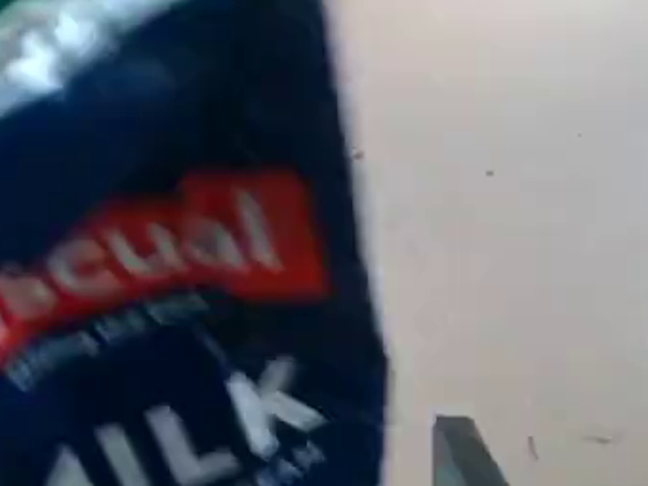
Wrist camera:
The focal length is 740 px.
Compared with pixel x=183, y=427, is pixel x=439, y=349 farther from the camera?
Answer:
Yes
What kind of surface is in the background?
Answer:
A plain, pale pinkish surface
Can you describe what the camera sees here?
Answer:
A dark blue package with a red label and white lettering fills the left side of the view, slightly blurred. The rest is a plain, pale pinkish surface with a few small dark specks, and a dark grey tip pokes in at the bottom edge.
Is the milk carton at x=90, y=275 further away from the camera than pixel x=593, y=342?
Answer:
No
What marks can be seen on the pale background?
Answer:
A few small dark specks and scuffs
Depth-wise, which is further back, pixel x=591, y=311 or pixel x=317, y=98?
Answer:
pixel x=591, y=311
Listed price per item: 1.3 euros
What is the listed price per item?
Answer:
The listed price is 1.3 euros per item.
